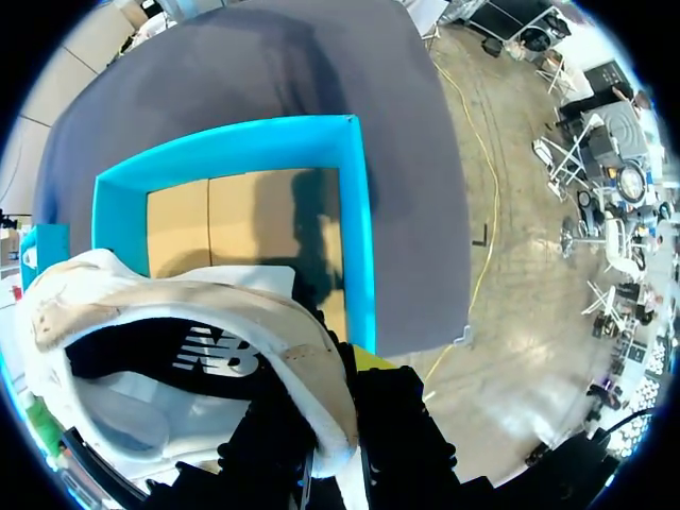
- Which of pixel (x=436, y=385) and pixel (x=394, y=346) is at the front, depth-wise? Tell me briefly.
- Pixel (x=394, y=346) is the nearer one.
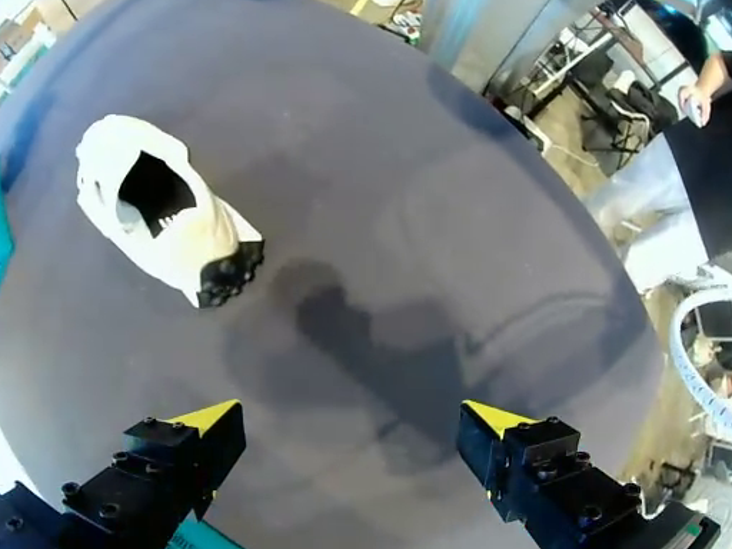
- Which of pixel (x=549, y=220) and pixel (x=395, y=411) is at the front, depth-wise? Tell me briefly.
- Pixel (x=395, y=411) is the nearer one.
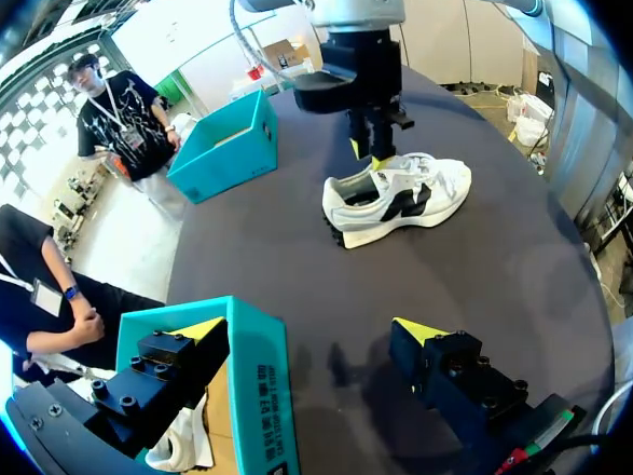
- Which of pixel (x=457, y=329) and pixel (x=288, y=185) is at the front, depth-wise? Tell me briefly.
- Pixel (x=457, y=329) is the nearer one.
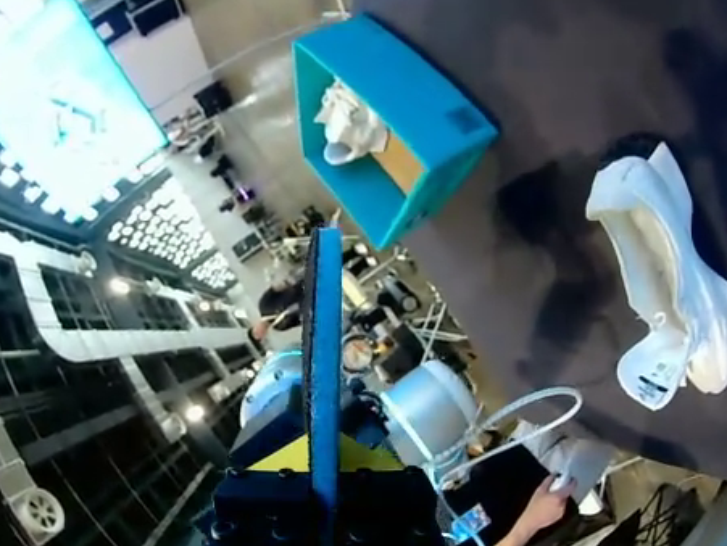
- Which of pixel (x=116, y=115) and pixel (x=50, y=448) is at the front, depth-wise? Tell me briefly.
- Pixel (x=116, y=115) is the nearer one.
